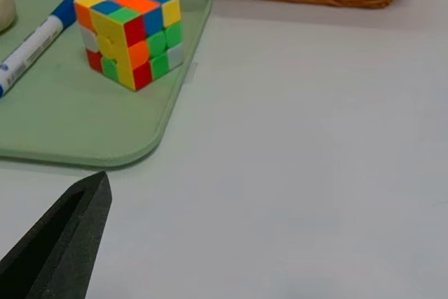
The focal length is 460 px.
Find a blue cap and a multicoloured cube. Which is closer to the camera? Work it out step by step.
Blue cap: pixel (62, 12), depth ≈ 39.9 cm
Multicoloured cube: pixel (128, 14), depth ≈ 31.2 cm
Comparison: 31.2 < 39.9
Answer: multicoloured cube
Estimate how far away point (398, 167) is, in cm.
30.3
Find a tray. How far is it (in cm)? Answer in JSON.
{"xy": [69, 119], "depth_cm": 32.4}
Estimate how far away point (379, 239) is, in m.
0.26
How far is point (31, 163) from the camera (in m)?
0.30
